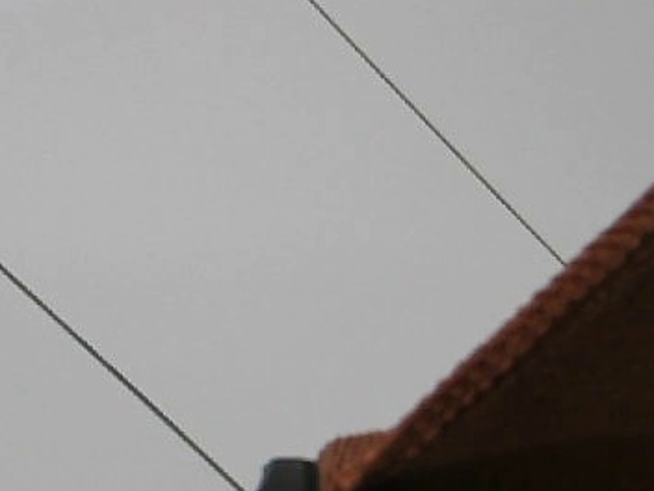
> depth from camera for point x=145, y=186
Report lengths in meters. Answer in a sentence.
The depth of point x=145, y=186 is 0.765 meters.
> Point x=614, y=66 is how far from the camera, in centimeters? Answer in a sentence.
Point x=614, y=66 lies at roughly 91.6 centimeters from the camera.
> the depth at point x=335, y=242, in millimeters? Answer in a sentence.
Seen from the camera, point x=335, y=242 lies at a depth of 819 millimeters.
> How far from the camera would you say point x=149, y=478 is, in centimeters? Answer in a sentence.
The distance from the camera to point x=149, y=478 is 73.9 centimeters.
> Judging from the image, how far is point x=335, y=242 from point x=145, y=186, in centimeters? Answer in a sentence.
The direct distance between point x=335, y=242 and point x=145, y=186 works out to 17.3 centimeters.
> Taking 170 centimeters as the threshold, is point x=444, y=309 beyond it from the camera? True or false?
False.
